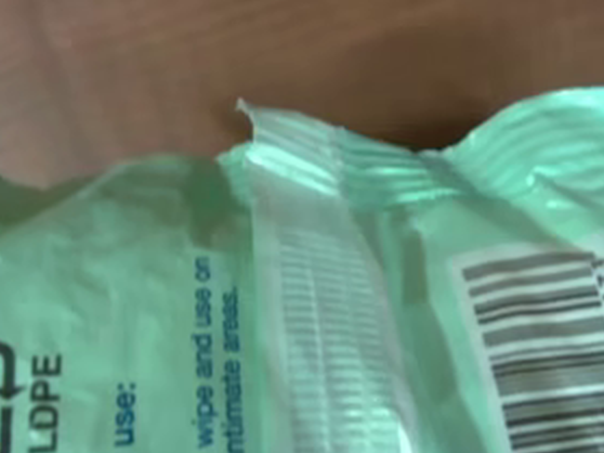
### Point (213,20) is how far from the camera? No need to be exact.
Relative to the camera, point (213,20) sits at a depth of 10 centimeters.

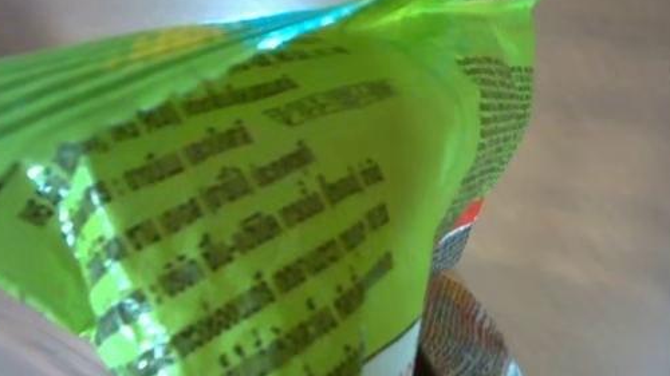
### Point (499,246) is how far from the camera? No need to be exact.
Relative to the camera, point (499,246) sits at a depth of 29 centimeters.

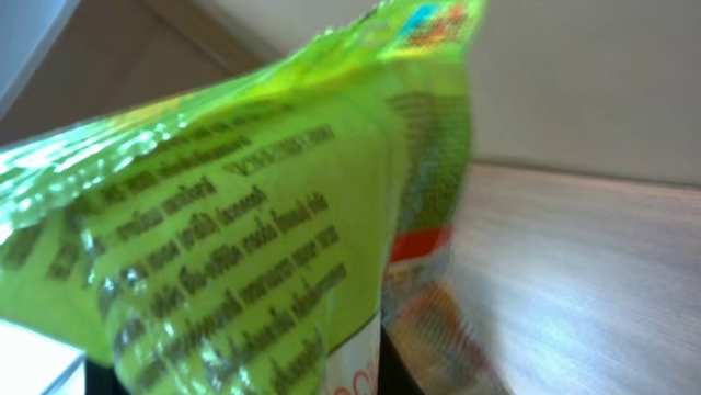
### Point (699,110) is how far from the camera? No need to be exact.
Relative to the camera, point (699,110) sits at a depth of 31 centimeters.

